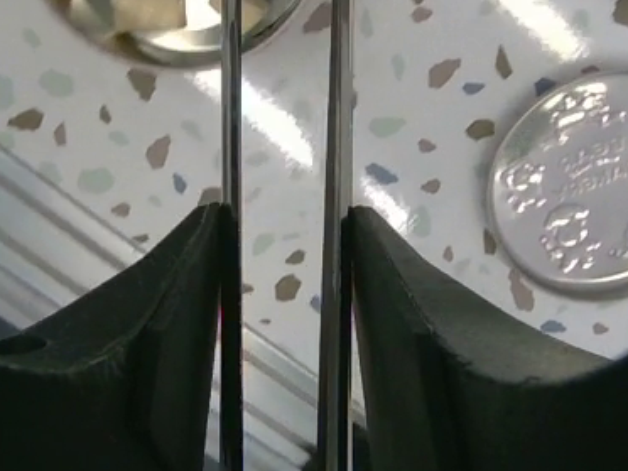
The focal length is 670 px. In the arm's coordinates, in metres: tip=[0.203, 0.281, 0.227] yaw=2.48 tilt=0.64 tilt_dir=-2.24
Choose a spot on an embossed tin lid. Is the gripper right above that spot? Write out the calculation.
Embossed tin lid: at (613, 178)
Going straight down, the gripper lands at: (287, 81)
Gap right in the image ≈ 0.184 m
Gap up in the image ≈ -0.054 m
Image right, in the arm's axes = (cos(yaw), sin(yaw)) = (cos(2.48), sin(2.48)) = (-0.789, 0.614)
Image up, in the arm's axes = (-sin(yaw), cos(yaw)) = (-0.614, -0.789)
Move = gap right × image right + gap up × image up = 0.184 × (-0.789, 0.614) + (-0.054) × (-0.614, -0.789) = (-0.112, 0.156) m
Target = tip + move = (0.203, 0.281) + (-0.112, 0.156) = (0.091, 0.437) m
Length of the move = √((-0.112)² + 0.156²) = 0.192 m
Lined up (within 0.02 m)? 0.192 ≥ 0.02, so no
